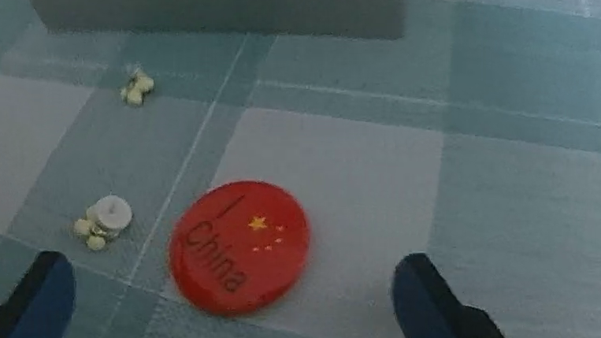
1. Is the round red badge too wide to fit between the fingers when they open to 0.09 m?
no
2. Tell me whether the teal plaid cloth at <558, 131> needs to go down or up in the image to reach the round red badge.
down
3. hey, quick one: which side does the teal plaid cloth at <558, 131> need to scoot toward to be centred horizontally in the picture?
left
